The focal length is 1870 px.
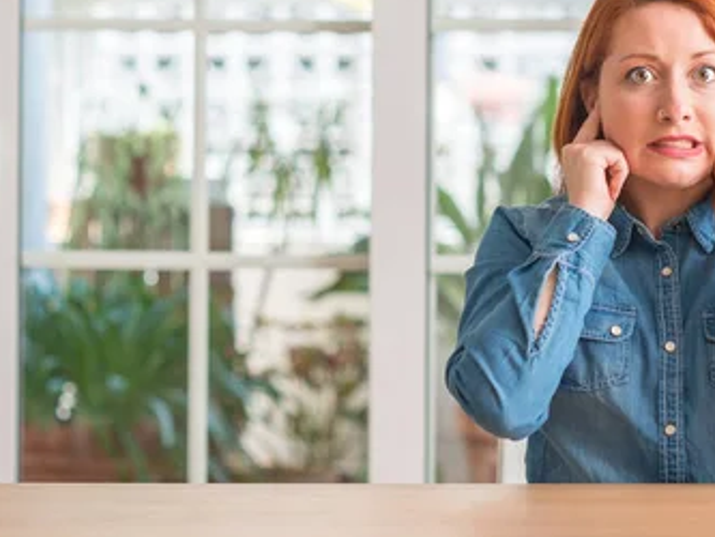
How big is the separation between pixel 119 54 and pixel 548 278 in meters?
1.77

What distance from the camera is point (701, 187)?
1.87 metres

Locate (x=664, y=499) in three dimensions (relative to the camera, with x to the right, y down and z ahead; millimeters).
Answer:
(224, 169, 1358)

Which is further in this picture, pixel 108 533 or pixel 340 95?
pixel 340 95

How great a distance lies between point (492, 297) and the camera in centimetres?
186

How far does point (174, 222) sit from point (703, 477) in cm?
177

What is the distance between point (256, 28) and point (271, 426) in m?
0.78

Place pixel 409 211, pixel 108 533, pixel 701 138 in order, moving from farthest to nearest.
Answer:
1. pixel 409 211
2. pixel 701 138
3. pixel 108 533

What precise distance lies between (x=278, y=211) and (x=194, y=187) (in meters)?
0.16

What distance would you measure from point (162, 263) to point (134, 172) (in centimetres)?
19

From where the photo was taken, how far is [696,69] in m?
1.84

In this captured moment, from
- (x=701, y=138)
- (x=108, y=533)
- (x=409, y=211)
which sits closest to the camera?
(x=108, y=533)

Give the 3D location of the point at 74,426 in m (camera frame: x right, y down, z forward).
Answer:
(-0.54, 0.30, 3.58)

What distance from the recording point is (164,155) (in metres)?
3.41

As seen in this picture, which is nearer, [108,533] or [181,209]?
[108,533]

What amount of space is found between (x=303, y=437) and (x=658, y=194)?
1.86m

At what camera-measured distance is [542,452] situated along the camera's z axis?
188cm

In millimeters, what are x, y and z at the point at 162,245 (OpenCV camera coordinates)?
(-351, -41, 3387)

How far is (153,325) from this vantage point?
341 centimetres

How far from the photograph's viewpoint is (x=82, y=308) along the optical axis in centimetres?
345

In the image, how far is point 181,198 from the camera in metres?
3.40

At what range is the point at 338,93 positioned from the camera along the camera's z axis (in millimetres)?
3377
